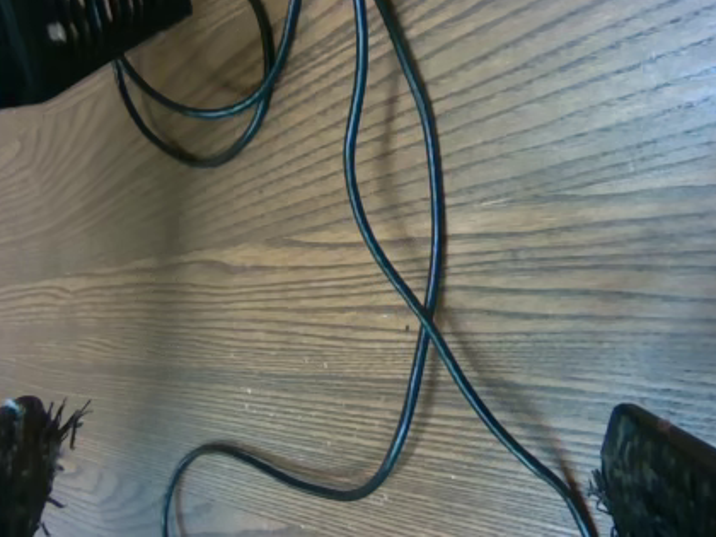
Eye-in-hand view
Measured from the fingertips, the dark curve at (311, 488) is 0.23 metres away.
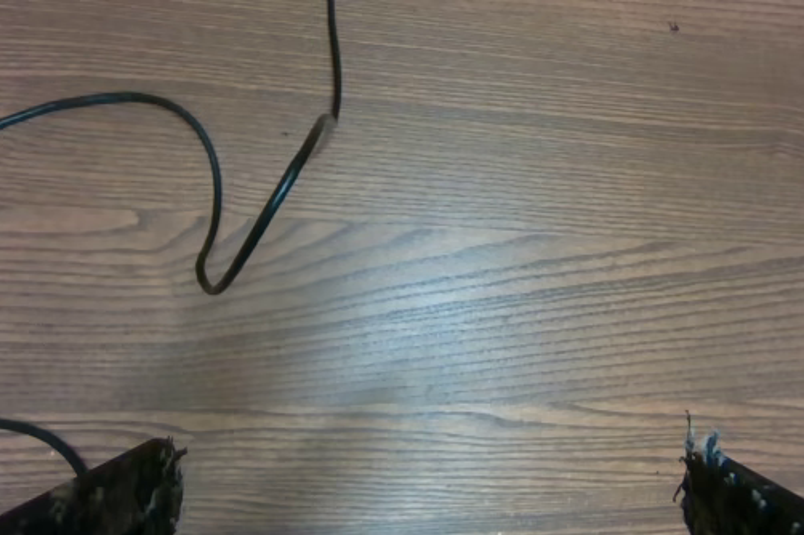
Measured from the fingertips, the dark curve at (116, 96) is 0.35 metres away.
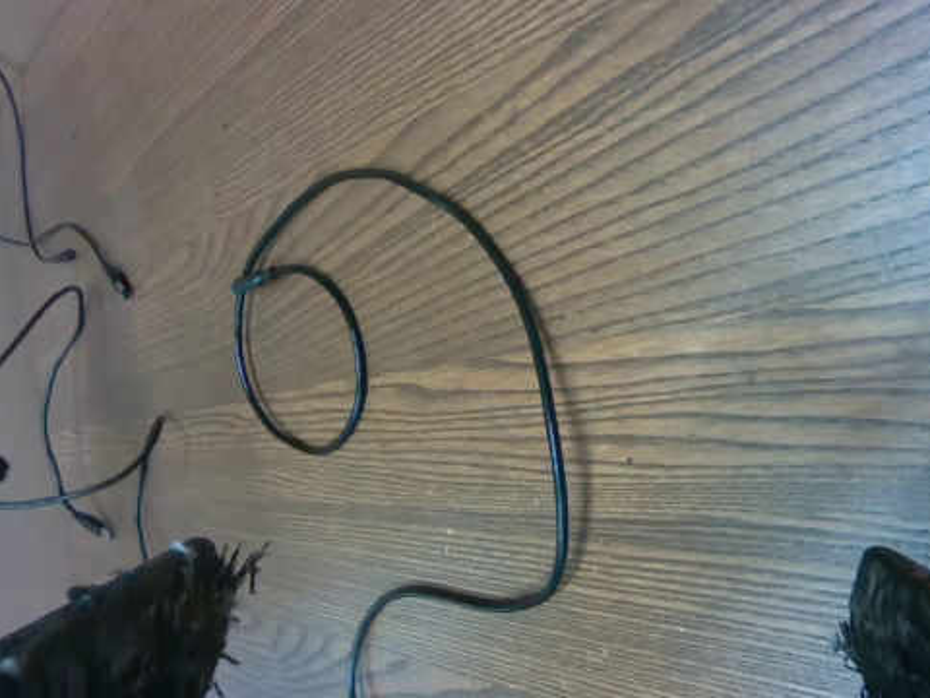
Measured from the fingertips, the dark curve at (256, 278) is 0.37 metres away.
